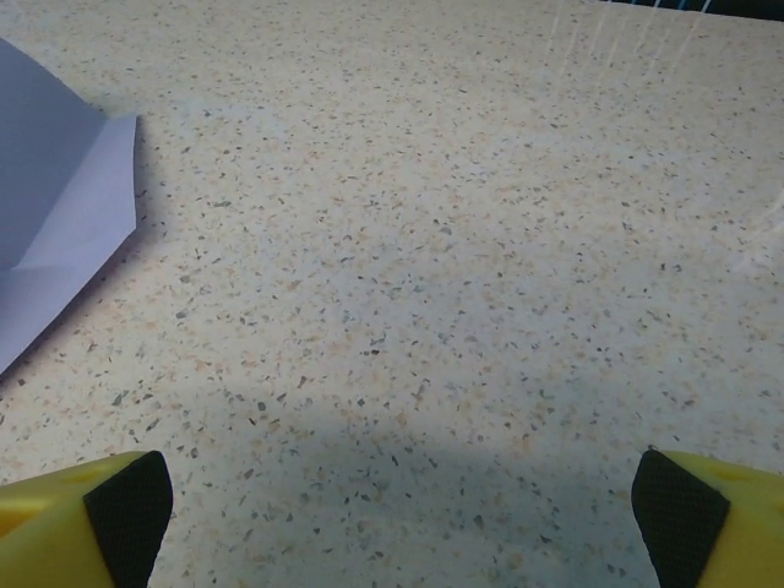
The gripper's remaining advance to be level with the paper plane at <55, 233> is 0.12 m.
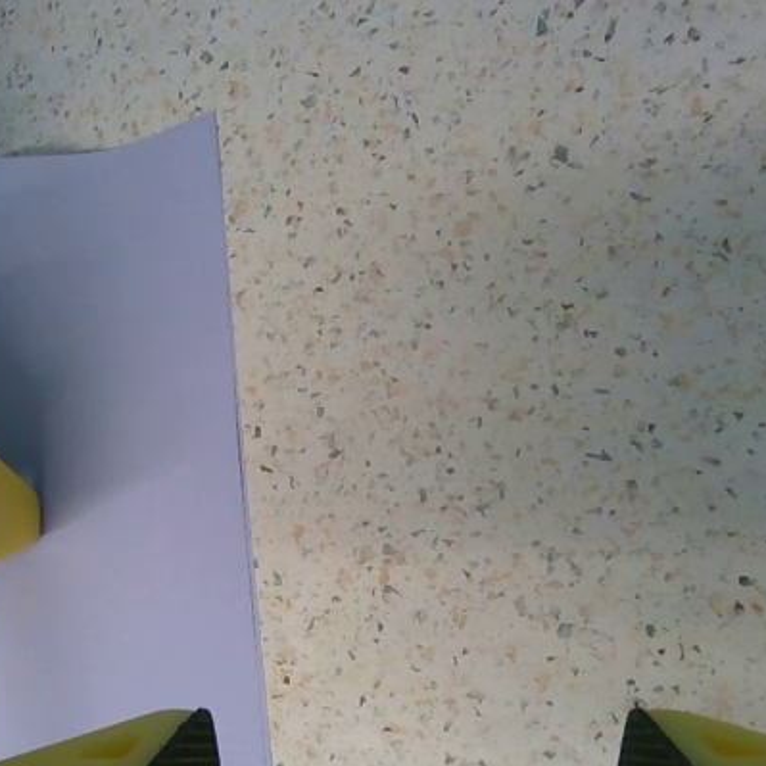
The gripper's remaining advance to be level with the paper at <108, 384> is 0.14 m.
